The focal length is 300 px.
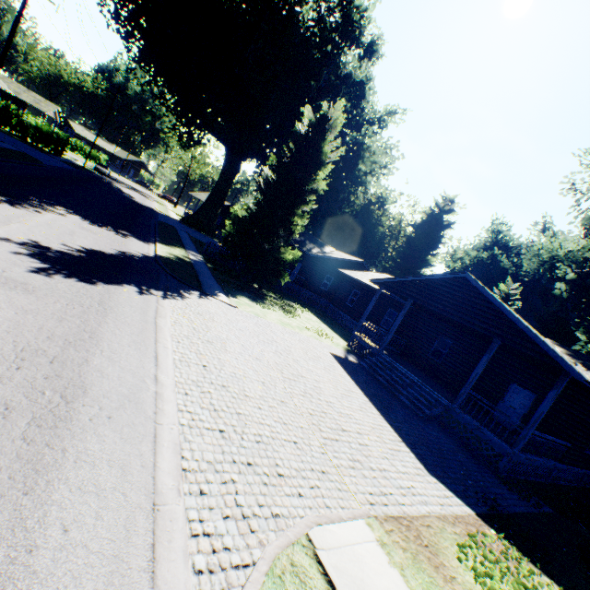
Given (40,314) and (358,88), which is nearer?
(40,314)

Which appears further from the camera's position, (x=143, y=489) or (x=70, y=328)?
(x=70, y=328)

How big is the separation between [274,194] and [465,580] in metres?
19.0

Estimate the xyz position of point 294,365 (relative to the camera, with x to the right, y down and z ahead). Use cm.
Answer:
(-2, 251, 1052)

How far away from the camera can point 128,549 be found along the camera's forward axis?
114 inches

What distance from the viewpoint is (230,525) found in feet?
12.0

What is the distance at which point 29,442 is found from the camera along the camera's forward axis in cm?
337

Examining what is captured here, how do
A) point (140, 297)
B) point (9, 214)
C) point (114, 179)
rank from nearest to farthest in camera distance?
point (140, 297)
point (9, 214)
point (114, 179)

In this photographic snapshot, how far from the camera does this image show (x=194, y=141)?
4000 cm

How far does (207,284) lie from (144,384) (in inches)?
387

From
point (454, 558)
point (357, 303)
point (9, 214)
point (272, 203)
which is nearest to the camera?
point (454, 558)

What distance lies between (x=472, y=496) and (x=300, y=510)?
643 cm

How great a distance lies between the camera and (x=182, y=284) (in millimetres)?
12617

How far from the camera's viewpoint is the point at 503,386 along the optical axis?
52.3ft

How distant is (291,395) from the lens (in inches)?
317

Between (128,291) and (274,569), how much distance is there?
26.2ft

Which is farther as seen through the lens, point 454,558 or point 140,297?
point 140,297

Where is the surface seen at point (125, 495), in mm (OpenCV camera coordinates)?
(-1932, 2290, 3369)

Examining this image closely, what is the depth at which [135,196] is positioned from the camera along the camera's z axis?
42.8 meters

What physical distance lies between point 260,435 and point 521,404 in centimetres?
1581

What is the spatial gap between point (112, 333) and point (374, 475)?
652 cm

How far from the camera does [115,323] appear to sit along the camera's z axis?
6.81m

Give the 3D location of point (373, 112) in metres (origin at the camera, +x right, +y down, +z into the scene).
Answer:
(12.72, -29.54, 47.62)
